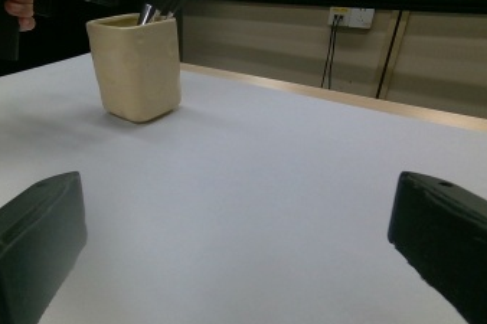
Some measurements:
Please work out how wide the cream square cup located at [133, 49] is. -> 9.8 cm
